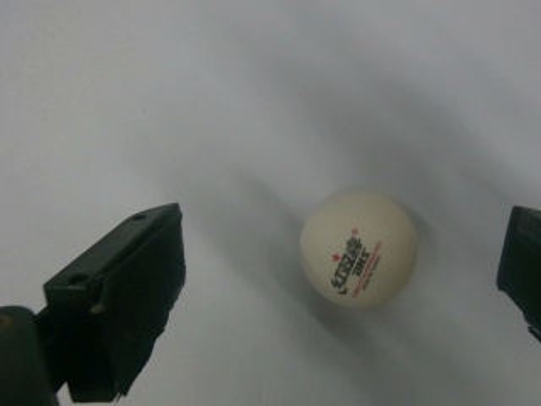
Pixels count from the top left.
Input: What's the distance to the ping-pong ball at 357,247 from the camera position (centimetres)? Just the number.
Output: 10.6
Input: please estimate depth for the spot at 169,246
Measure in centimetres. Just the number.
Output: 8.5
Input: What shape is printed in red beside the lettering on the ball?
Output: A small star
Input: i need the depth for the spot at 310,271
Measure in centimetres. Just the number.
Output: 11.8
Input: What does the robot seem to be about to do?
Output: Grasp the ball
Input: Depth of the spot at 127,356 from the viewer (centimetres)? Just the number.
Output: 7.0
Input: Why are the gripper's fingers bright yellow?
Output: They aren't yellow; they're black.
